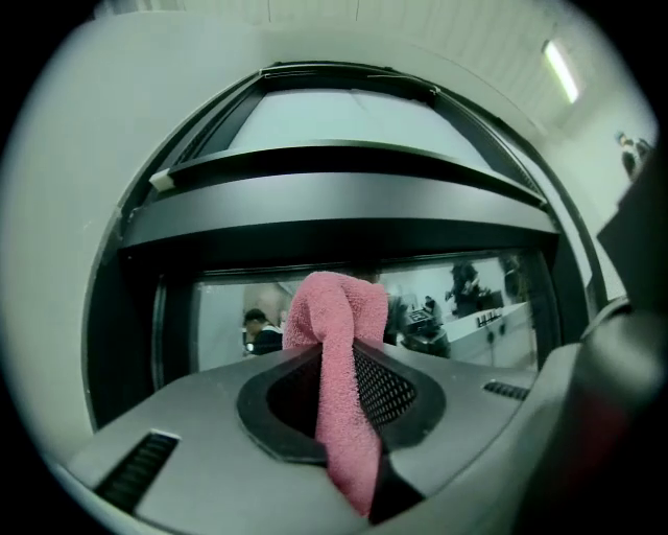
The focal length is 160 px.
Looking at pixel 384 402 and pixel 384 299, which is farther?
pixel 384 299

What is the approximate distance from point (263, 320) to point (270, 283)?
60mm

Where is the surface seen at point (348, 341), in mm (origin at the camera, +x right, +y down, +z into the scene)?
(8, 47, 94)

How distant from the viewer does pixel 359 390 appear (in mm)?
86

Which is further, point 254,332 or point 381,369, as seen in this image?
point 254,332

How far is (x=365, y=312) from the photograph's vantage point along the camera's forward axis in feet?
0.358

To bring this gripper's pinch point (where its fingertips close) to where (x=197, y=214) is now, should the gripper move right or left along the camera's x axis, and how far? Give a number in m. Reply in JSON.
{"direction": "left", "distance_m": 0.131}

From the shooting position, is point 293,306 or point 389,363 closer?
point 389,363

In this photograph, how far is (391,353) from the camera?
0.235ft

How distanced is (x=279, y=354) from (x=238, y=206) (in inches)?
4.66

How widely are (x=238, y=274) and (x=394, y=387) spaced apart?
0.719 feet

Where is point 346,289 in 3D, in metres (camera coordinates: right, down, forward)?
(0.008, 0.017, 0.111)

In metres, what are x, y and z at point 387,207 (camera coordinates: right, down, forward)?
(0.045, -0.050, 0.127)

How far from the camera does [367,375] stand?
77 millimetres

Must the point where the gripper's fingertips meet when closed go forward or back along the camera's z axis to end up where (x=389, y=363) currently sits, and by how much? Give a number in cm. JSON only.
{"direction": "back", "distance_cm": 4.6}

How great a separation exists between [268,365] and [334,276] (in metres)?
0.069

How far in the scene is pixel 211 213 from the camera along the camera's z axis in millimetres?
113

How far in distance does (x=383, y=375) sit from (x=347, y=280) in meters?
0.066

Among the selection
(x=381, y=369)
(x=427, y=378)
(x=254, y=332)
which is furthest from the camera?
(x=254, y=332)

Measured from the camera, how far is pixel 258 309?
0.770ft

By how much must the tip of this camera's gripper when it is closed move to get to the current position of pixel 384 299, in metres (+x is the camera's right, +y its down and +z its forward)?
(0.029, -0.028, 0.004)

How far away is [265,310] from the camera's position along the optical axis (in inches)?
9.25

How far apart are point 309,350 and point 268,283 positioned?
18.1 cm

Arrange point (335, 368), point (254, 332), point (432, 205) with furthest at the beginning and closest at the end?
point (254, 332) → point (432, 205) → point (335, 368)

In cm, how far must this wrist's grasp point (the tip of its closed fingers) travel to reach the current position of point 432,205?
14.5

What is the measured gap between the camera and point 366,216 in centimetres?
12.2

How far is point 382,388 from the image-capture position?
6.4cm
